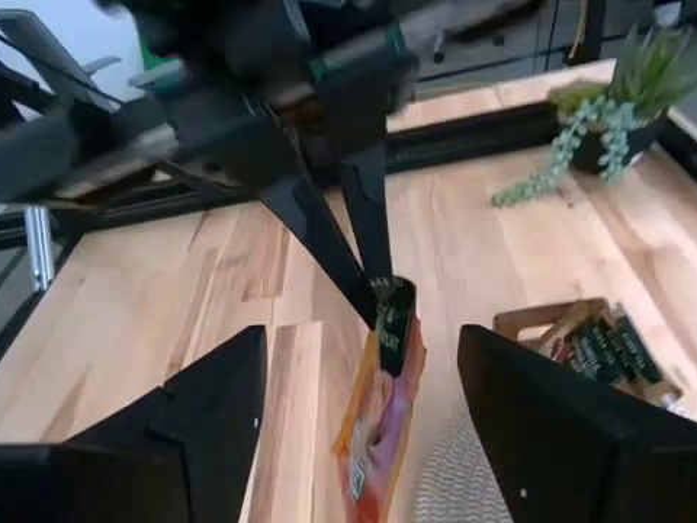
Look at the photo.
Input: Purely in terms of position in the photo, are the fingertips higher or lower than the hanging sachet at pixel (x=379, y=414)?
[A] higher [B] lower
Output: [A] higher
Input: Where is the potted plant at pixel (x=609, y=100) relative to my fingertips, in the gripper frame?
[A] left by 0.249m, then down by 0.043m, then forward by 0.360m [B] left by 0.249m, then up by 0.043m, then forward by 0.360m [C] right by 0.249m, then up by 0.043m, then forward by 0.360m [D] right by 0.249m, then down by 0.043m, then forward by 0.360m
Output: [C] right by 0.249m, then up by 0.043m, then forward by 0.360m
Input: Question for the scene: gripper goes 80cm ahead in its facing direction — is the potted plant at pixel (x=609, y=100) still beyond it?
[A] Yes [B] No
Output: [B] No
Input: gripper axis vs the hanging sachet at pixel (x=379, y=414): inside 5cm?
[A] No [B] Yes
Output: [B] Yes
